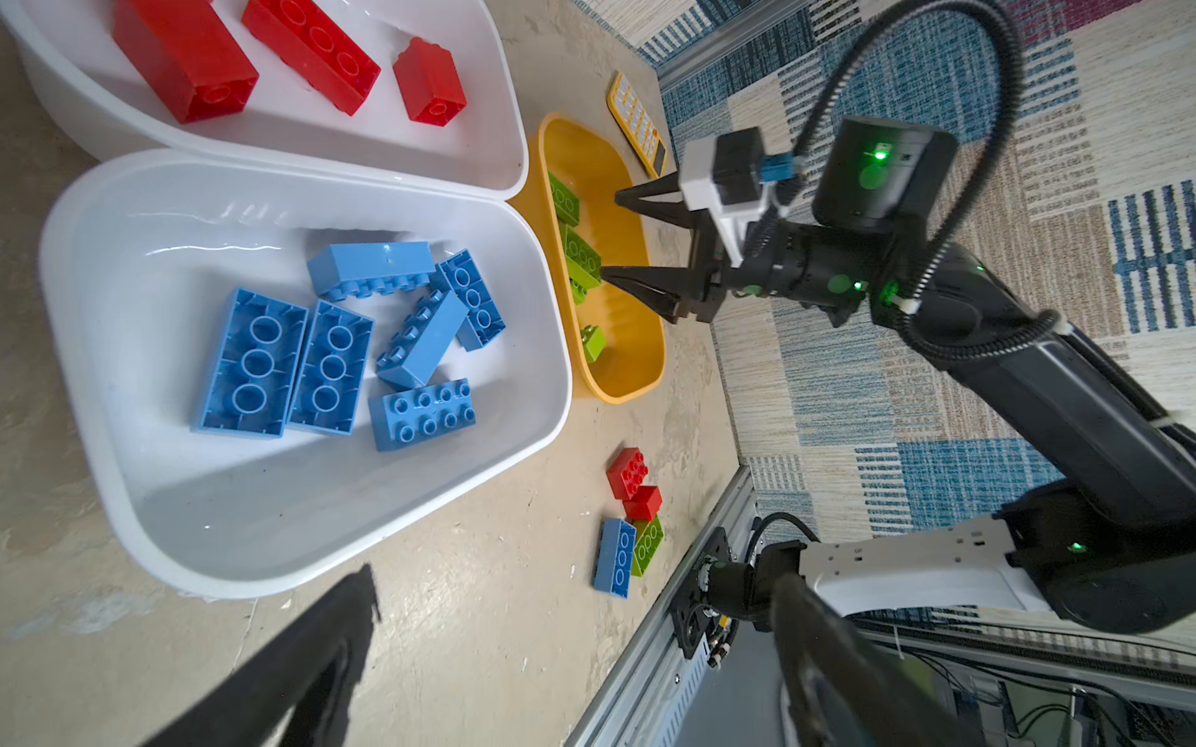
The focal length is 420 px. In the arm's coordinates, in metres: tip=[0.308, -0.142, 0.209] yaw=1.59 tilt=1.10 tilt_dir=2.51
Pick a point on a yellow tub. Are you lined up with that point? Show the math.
Yellow tub: at (570, 151)
Spot straight below the gripper: (330, 562)
Offset right in the picture ≈ 0.179 m
Offset up in the picture ≈ 0.341 m
Picture right, in the arm's axes = (cos(yaw), sin(yaw)) = (cos(1.59), sin(1.59)) = (-0.019, 1.000)
Picture up, in the arm's axes = (-sin(yaw), cos(yaw)) = (-1.000, -0.019)
Move = offset right × picture right + offset up × picture up = 0.179 × (-0.019, 1.000) + 0.341 × (-1.000, -0.019) = (-0.344, 0.173) m
New position = tip + move = (0.308, -0.142) + (-0.344, 0.173) = (-0.036, 0.031) m
Length of the move = √((-0.344)² + 0.173²) = 0.385 m
Lined up (within 0.02 m)? 0.385 ≥ 0.02, so no
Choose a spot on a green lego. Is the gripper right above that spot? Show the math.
Green lego: at (650, 533)
Spot straight below the gripper: (330, 562)
Offset right in the picture ≈ 0.352 m
Offset up in the picture ≈ -0.004 m
Picture right, in the arm's axes = (cos(yaw), sin(yaw)) = (cos(1.59), sin(1.59)) = (-0.019, 1.000)
Picture up, in the arm's axes = (-sin(yaw), cos(yaw)) = (-1.000, -0.019)
Move = offset right × picture right + offset up × picture up = 0.352 × (-0.019, 1.000) + (-0.004) × (-1.000, -0.019) = (-0.003, 0.352) m
New position = tip + move = (0.308, -0.142) + (-0.003, 0.352) = (0.305, 0.210) m
Length of the move = √((-0.003)² + 0.352²) = 0.352 m
Lined up (within 0.02 m)? 0.352 ≥ 0.02, so no
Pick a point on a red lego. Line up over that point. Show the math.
Red lego: at (293, 27)
Spot straight below the gripper: (330, 562)
Offset right in the picture ≈ -0.052 m
Offset up in the picture ≈ 0.260 m
Picture right, in the arm's axes = (cos(yaw), sin(yaw)) = (cos(1.59), sin(1.59)) = (-0.019, 1.000)
Picture up, in the arm's axes = (-sin(yaw), cos(yaw)) = (-1.000, -0.019)
Move = offset right × picture right + offset up × picture up = -0.052 × (-0.019, 1.000) + 0.260 × (-1.000, -0.019) = (-0.259, -0.057) m
New position = tip + move = (0.308, -0.142) + (-0.259, -0.057) = (0.049, -0.199) m
Length of the move = √((-0.259)² + (-0.057)²) = 0.265 m
Lined up already (within 0.02 m)? 0.265 ≥ 0.02, so no
